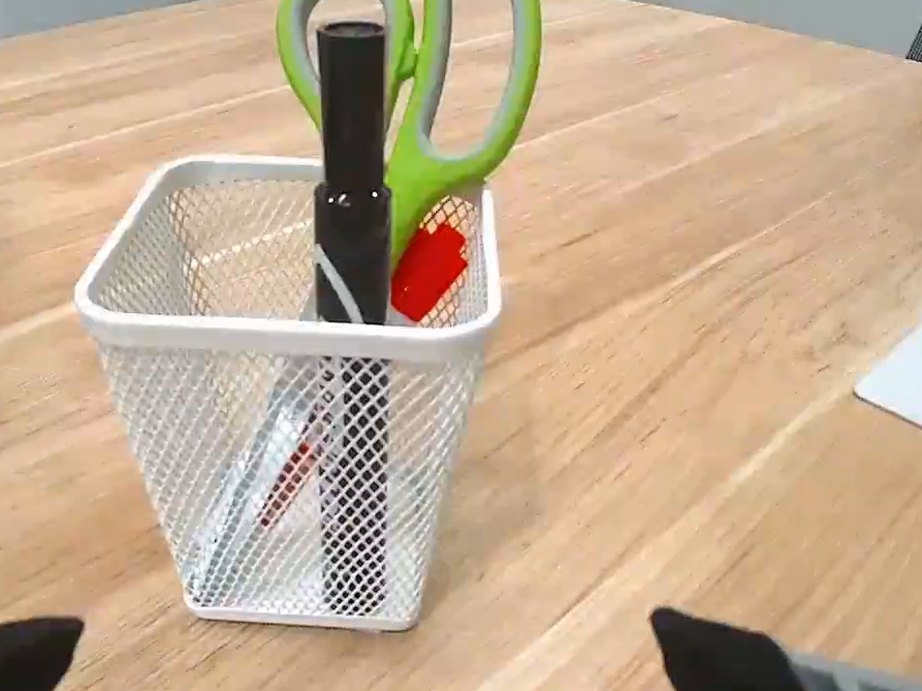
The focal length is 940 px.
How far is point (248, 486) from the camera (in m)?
0.233
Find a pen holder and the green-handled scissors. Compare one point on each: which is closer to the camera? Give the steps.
Pen holder: at (293, 441), depth ≈ 22.2 cm
Green-handled scissors: at (422, 174), depth ≈ 25.7 cm
Comparison: 22.2 < 25.7
Closer to the camera: pen holder
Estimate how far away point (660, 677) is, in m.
0.257
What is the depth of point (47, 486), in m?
0.324
